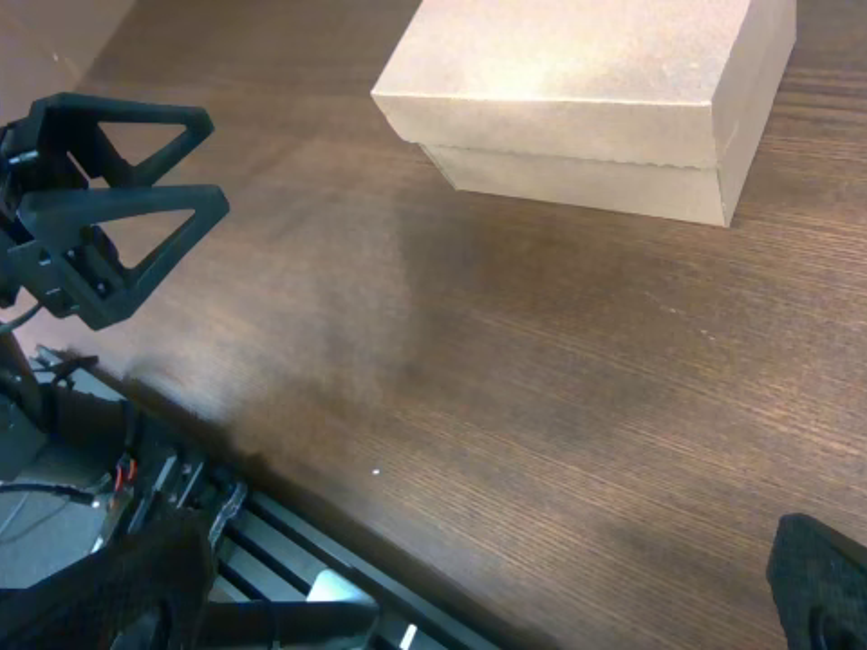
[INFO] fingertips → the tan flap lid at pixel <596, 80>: 23 centimeters
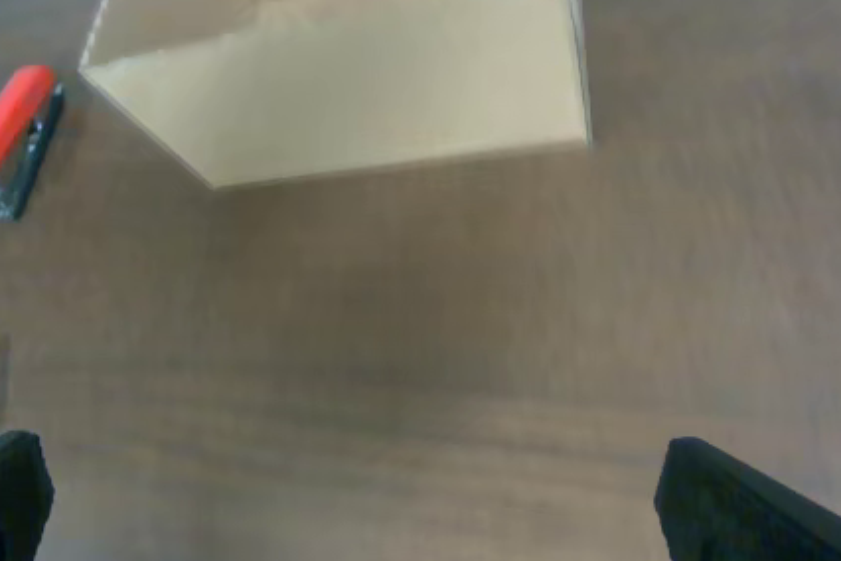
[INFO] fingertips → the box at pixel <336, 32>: 17 centimeters
